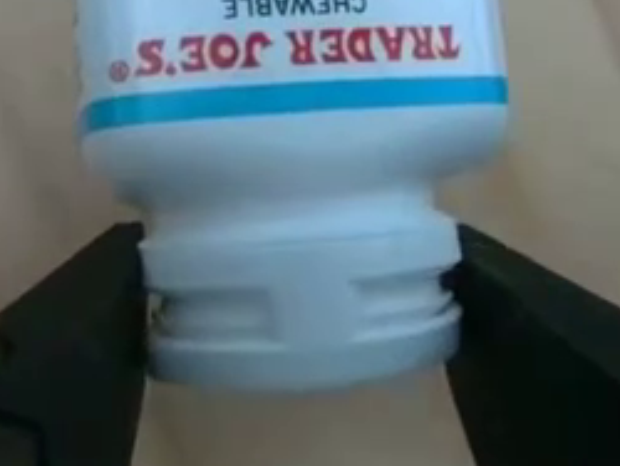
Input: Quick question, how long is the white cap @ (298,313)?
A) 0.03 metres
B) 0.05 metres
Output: A) 0.03 metres
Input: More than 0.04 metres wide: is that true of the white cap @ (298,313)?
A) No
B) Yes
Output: A) No
